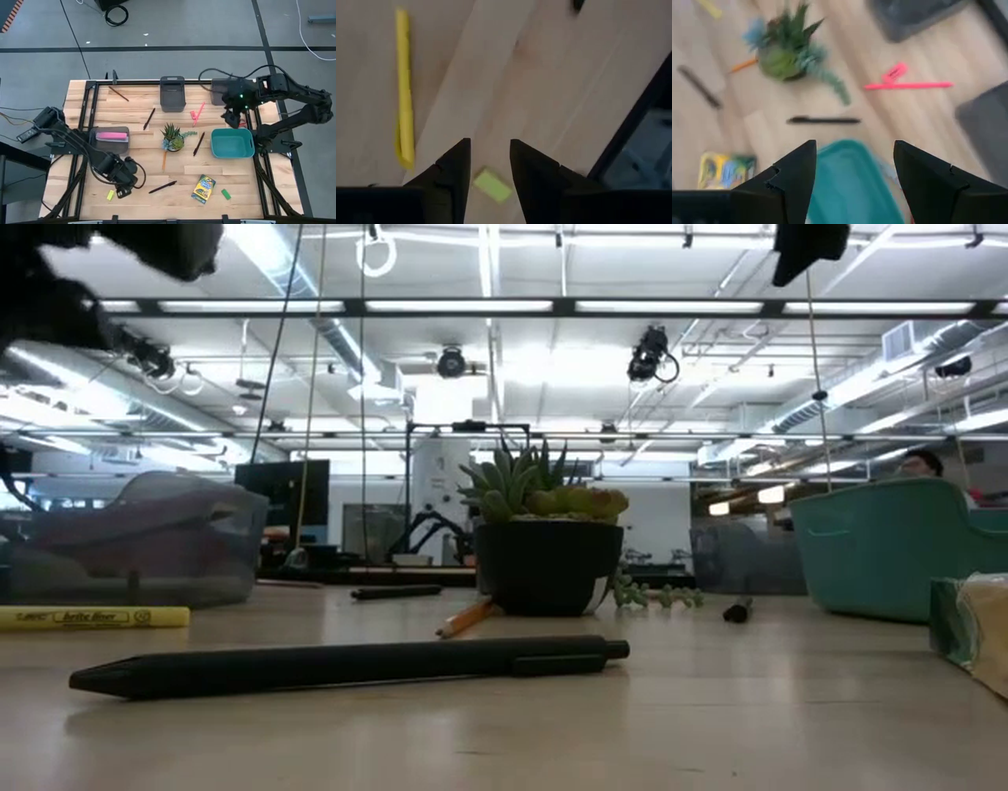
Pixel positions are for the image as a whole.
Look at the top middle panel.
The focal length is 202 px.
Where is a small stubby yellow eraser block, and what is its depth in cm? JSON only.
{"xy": [492, 185], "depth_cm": 22.3}
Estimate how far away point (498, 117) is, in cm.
20.0
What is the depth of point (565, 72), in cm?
19.4
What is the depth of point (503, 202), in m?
0.240
